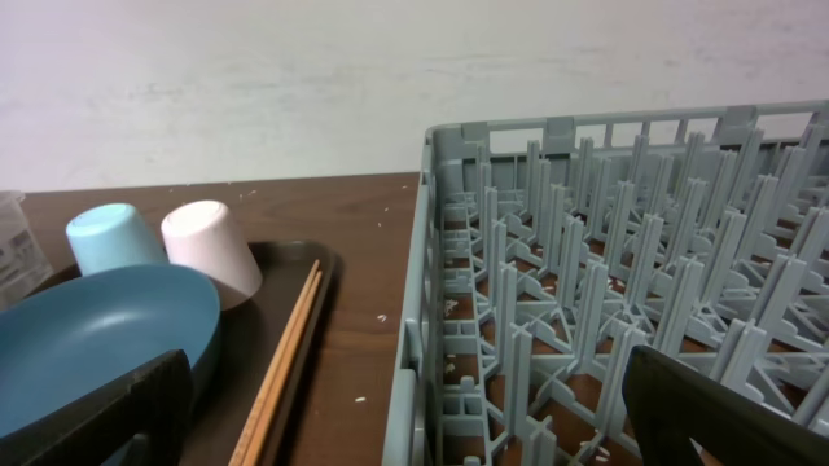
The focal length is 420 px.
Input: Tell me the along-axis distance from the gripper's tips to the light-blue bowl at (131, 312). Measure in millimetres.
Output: 226 mm
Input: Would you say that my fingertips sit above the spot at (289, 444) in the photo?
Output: yes
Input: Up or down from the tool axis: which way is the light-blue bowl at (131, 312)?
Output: down
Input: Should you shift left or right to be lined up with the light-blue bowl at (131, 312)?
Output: left
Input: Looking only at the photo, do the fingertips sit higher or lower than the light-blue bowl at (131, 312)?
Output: lower
